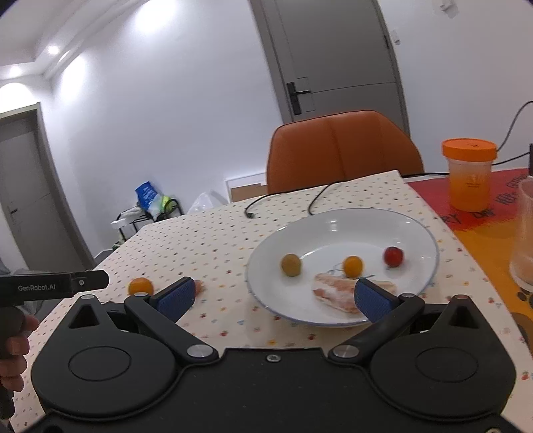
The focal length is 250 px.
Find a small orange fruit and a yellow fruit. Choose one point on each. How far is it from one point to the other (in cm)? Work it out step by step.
Small orange fruit: at (137, 284), depth ~ 30.5 cm
Yellow fruit: at (291, 263), depth ~ 28.4 cm
Gap across the image ~ 21.6 cm
Depth gap = 30.5 - 28.4 = 2.1 cm
Straight-line distance = sqrt(gap across the image**2 + depth gap**2) = sqrt(21.6**2 + 2.1**2) = 21.7 cm
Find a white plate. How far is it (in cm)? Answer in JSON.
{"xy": [322, 239], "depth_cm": 33.0}
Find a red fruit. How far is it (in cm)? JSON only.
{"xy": [393, 256], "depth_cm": 24.7}
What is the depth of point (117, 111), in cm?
172.6
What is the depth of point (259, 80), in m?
1.53
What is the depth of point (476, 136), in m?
0.74
